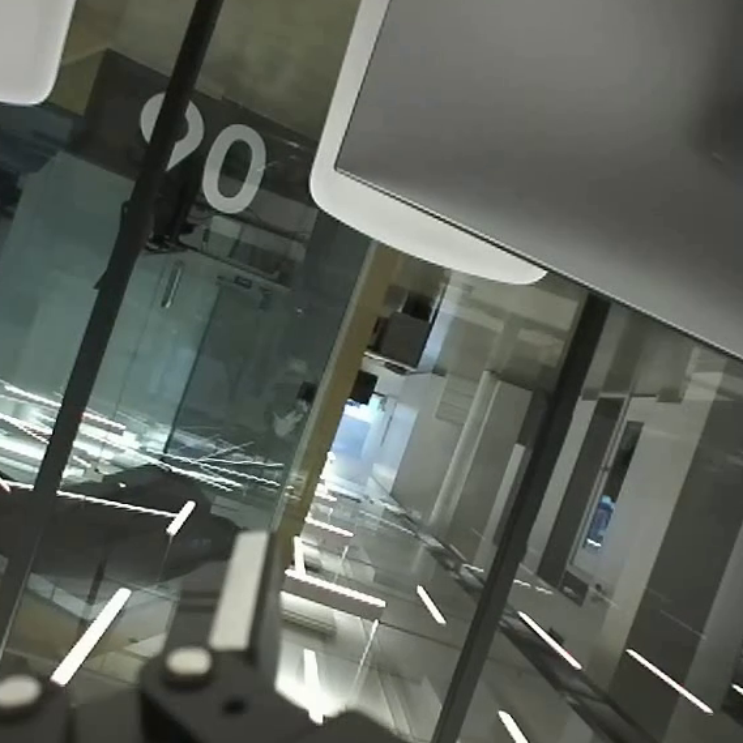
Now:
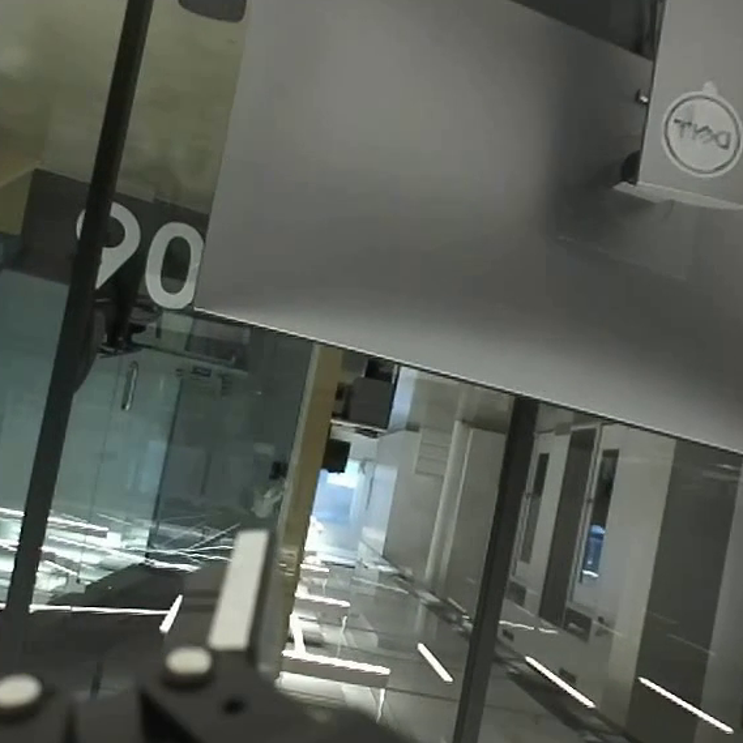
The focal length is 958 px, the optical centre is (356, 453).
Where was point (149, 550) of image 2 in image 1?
[164, 454]
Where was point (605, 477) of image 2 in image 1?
[625, 448]
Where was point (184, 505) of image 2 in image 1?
[202, 416]
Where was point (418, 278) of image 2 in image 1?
[563, 175]
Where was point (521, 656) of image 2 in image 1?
[514, 611]
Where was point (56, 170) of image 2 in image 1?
[128, 53]
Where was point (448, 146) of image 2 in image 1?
[614, 42]
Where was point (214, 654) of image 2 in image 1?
on the gripper
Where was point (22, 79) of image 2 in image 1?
out of view
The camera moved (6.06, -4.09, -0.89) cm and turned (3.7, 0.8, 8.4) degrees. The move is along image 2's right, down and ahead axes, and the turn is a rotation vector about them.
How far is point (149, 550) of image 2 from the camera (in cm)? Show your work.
Match in image 1: (164, 454)
Lens distortion: small
With the camera's turn undone = (164, 454) rotated by (-3.7, -0.8, -8.4) degrees = (156, 545)
Shift in x = 156 - 149 = 7 px, too small to triangulate
Depth ≈ 521.6 cm
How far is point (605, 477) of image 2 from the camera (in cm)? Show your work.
Match in image 1: (625, 448)
Lens distortion: small
With the camera's turn undone = (625, 448) rotated by (-3.7, -0.8, -8.4) degrees = (612, 471)
Shift in x = 612 - 605 = 7 px, too small to triangulate
Depth ≈ 637.9 cm
